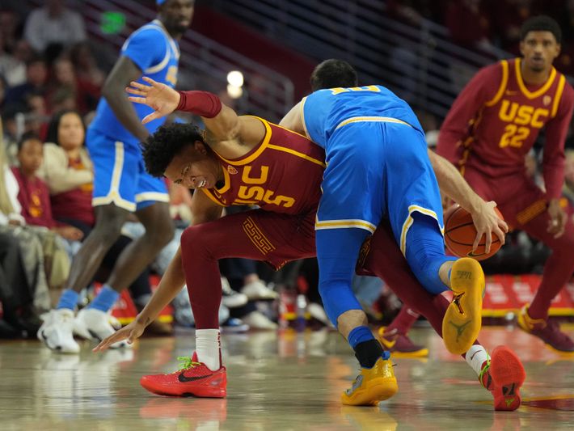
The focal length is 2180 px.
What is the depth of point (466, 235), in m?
9.867
